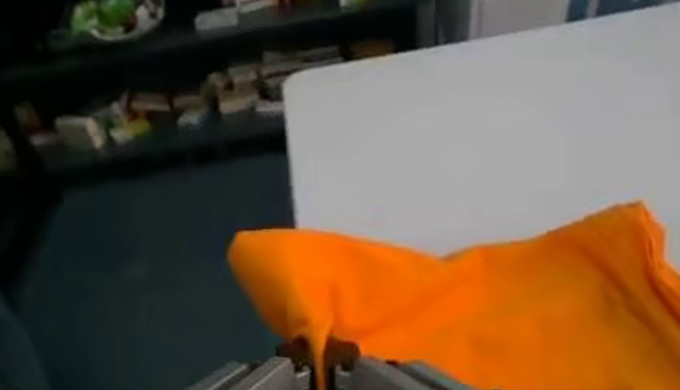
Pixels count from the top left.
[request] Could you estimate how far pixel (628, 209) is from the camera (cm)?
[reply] 33.6
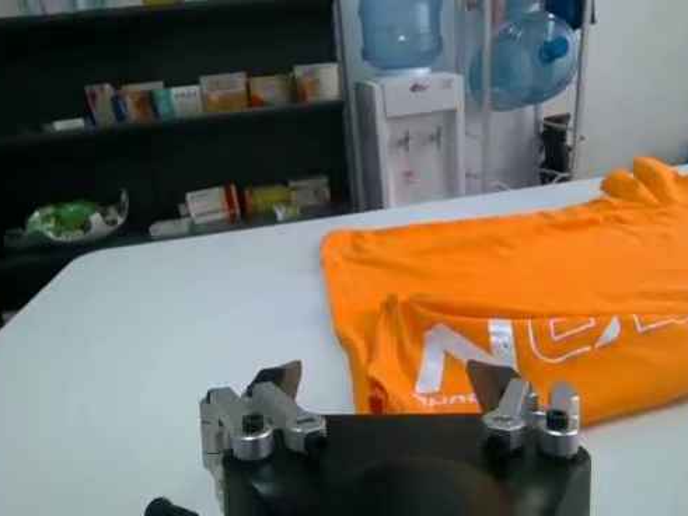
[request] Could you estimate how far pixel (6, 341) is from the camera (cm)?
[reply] 38.5
